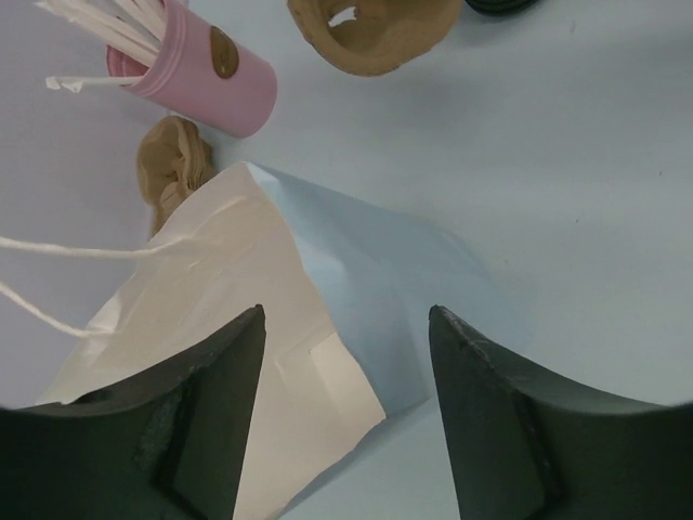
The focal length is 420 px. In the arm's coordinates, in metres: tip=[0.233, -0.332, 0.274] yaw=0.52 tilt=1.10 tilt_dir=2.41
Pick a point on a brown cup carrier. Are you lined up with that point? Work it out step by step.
Brown cup carrier: at (388, 33)
Going straight down, the gripper lands at: (505, 313)
Gap right in the image ≈ -0.001 m
Gap up in the image ≈ 0.134 m
Image right, in the arm's axes = (cos(yaw), sin(yaw)) = (cos(0.52), sin(0.52)) = (0.868, 0.497)
Image up, in the arm's axes = (-sin(yaw), cos(yaw)) = (-0.497, 0.868)
Move = gap right × image right + gap up × image up = -0.001 × (0.868, 0.497) + 0.134 × (-0.497, 0.868) = (-0.067, 0.116) m
Target = tip + move = (0.233, -0.332) + (-0.067, 0.116) = (0.166, -0.216) m
Distance to move = √((-0.067)² + 0.116²) = 0.134 m
Lined up (within 0.02 m)? 0.134 ≥ 0.02, so no
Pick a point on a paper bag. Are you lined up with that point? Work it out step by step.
Paper bag: at (332, 264)
Going straight down, the gripper lands at: (505, 313)
Gap right in the image ≈ -0.009 m
Gap up in the image ≈ 0.019 m
Image right, in the arm's axes = (cos(yaw), sin(yaw)) = (cos(0.52), sin(0.52)) = (0.868, 0.497)
Image up, in the arm's axes = (-sin(yaw), cos(yaw)) = (-0.497, 0.868)
Move = gap right × image right + gap up × image up = -0.009 × (0.868, 0.497) + 0.019 × (-0.497, 0.868) = (-0.017, 0.012) m
Target = tip + move = (0.233, -0.332) + (-0.017, 0.012) = (0.216, -0.320) m
Distance to move = √((-0.017)² + 0.012²) = 0.021 m
Lined up (within 0.02 m)? 0.021 ≥ 0.02, so no
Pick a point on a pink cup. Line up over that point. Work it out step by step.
Pink cup: at (184, 81)
Going straight down, the gripper lands at: (505, 313)
Gap right in the image ≈ -0.276 m
Gap up in the image ≈ 0.240 m
Image right, in the arm's axes = (cos(yaw), sin(yaw)) = (cos(0.52), sin(0.52)) = (0.868, 0.497)
Image up, in the arm's axes = (-sin(yaw), cos(yaw)) = (-0.497, 0.868)
Move = gap right × image right + gap up × image up = -0.276 × (0.868, 0.497) + 0.240 × (-0.497, 0.868) = (-0.359, 0.071) m
Target = tip + move = (0.233, -0.332) + (-0.359, 0.071) = (-0.126, -0.261) m
Distance to move = √((-0.359)² + 0.071²) = 0.366 m
Lined up already (within 0.02 m)? 0.366 ≥ 0.02, so no
